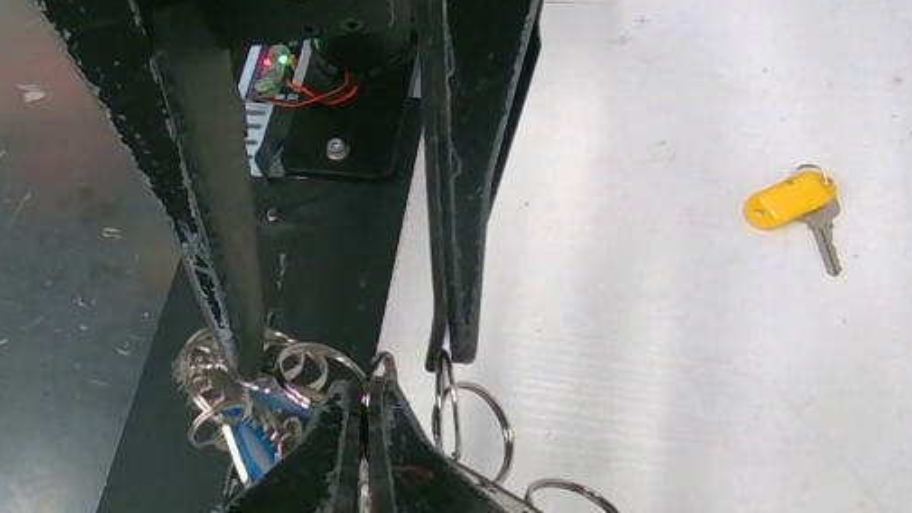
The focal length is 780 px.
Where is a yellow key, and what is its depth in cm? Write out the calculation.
Position in the image: (784, 203)
Edge pixels: (750, 223), (828, 177)
Apparent span = sqrt((828 - 750)^2 + (223 - 177)^2) = 91 px
Real span ≈ 4.7 cm
Depth = focal length * real span / apparent span = 780 * 4.7 / 91 = 40.3 cm
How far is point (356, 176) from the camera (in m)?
0.46
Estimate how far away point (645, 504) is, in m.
0.36
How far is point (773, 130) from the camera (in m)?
0.44
